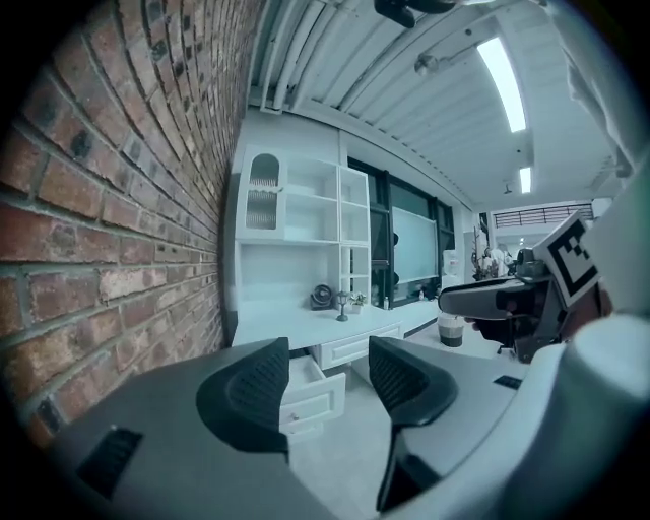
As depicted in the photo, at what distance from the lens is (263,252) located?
1.182m

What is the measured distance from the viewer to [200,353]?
45.6 cm

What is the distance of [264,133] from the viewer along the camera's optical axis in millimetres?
1164

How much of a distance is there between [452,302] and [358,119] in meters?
2.328

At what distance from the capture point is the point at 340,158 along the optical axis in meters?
1.531

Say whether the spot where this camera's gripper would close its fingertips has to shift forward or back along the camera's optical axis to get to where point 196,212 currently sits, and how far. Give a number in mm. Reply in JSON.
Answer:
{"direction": "forward", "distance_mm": 389}

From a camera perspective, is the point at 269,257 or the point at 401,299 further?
the point at 401,299

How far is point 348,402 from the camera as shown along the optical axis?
39.04 inches

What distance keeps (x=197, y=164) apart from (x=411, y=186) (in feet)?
10.743

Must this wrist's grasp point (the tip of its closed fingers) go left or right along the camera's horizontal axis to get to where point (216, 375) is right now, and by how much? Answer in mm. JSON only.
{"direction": "left", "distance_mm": 53}

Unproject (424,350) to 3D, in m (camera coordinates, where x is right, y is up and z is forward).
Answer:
(0.048, -0.045, 0.065)

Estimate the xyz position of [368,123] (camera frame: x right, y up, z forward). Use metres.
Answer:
(0.516, 1.830, 1.596)

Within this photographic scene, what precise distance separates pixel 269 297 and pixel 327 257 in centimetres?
62.4

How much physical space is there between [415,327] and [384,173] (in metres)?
2.541

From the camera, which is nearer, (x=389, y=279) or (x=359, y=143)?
(x=359, y=143)

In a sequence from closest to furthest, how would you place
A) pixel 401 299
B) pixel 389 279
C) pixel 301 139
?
pixel 301 139
pixel 389 279
pixel 401 299

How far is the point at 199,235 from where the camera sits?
0.555 meters

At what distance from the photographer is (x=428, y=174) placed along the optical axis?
2257mm

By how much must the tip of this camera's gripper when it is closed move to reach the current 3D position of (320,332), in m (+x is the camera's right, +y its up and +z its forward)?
(-0.052, -0.317, 0.652)

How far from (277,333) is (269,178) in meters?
0.941

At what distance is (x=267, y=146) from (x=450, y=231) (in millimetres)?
4309

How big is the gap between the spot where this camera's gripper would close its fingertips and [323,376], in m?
0.641

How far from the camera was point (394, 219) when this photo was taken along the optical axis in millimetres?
2376

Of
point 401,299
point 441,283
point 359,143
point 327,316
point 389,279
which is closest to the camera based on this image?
point 327,316

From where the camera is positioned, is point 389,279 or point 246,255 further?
point 389,279

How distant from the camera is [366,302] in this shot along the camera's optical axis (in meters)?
1.255

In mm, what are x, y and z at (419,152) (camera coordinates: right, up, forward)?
(1509, 1814, 2026)
